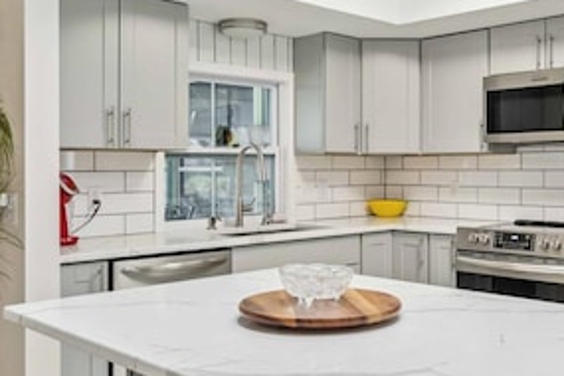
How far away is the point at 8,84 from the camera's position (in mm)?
2950

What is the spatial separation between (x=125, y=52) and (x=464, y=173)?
241cm

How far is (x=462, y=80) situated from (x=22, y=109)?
2.68m

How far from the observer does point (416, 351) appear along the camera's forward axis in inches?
57.6

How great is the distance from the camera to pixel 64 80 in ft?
11.5

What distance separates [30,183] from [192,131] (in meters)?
1.65

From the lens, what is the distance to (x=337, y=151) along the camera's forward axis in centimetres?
465

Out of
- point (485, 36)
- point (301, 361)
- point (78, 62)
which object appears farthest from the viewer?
point (485, 36)

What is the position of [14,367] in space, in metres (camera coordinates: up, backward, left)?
(-0.69, -2.92, 1.02)

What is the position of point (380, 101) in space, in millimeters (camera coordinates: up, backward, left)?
(580, -4659, -672)

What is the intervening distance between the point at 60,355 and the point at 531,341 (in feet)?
6.92

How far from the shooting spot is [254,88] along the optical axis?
4.74m

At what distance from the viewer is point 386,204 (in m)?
5.04

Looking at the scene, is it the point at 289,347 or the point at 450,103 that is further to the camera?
the point at 450,103

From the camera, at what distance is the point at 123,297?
2.14 m

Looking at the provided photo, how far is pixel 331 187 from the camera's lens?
16.5ft

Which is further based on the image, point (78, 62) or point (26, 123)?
point (78, 62)

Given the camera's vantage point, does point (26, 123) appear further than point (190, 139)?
No

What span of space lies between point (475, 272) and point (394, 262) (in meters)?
0.68

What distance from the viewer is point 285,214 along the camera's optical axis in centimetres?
482

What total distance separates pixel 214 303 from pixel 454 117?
9.44ft

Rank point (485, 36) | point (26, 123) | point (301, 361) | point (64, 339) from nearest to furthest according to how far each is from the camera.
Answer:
1. point (301, 361)
2. point (64, 339)
3. point (26, 123)
4. point (485, 36)

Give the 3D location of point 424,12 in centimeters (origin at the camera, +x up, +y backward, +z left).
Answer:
(105, -410, -86)
